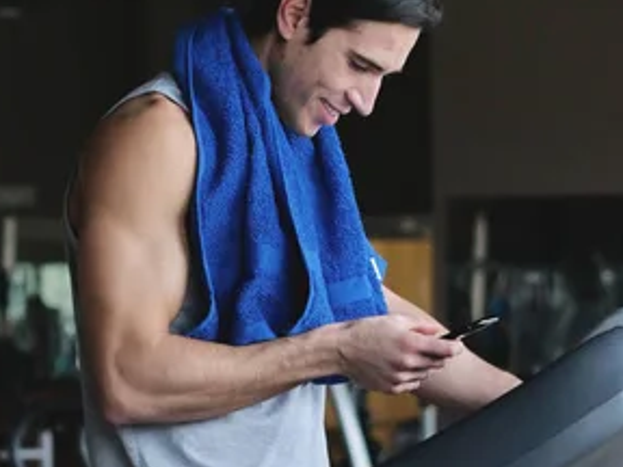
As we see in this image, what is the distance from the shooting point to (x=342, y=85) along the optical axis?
2092 mm

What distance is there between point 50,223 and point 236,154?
9.56 meters

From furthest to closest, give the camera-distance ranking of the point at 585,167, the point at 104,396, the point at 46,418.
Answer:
the point at 585,167 > the point at 46,418 > the point at 104,396

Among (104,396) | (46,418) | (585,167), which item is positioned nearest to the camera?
(104,396)

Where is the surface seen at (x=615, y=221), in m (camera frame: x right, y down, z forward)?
(1.34, -0.05, 10.18)

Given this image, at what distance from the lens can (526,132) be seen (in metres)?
10.3

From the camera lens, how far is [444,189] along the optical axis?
1043 centimetres

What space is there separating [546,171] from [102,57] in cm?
260

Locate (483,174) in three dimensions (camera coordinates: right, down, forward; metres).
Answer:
(0.77, -0.27, 10.36)

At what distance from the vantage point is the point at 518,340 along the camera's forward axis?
10.3 meters

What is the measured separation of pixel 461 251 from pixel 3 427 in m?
2.32

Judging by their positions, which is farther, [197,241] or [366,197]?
[366,197]

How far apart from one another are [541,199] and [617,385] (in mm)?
8547

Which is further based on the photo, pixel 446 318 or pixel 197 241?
pixel 446 318

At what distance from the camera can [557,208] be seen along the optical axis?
1028cm

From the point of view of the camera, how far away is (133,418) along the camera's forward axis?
1967 mm

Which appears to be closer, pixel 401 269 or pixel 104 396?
pixel 104 396

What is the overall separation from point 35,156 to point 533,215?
8.79 ft

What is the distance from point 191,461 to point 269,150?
0.29 metres

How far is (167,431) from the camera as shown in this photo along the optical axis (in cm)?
199

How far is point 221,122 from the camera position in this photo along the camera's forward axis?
205cm

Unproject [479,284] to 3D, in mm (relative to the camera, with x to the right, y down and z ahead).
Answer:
(750, 227, 10370)

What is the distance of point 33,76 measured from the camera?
11720mm
